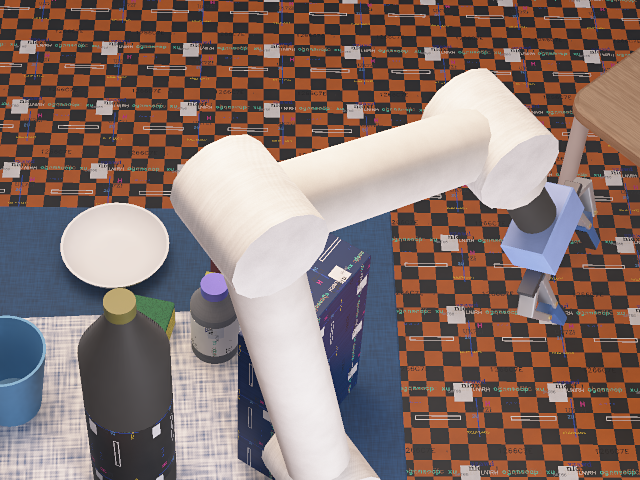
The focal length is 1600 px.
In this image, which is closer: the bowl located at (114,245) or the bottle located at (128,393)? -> The bottle
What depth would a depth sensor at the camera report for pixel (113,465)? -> 1.60 m
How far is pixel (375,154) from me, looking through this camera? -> 1.24 m
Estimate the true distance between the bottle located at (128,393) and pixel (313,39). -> 1.87 m
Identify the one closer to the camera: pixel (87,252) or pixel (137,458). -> Pixel (137,458)
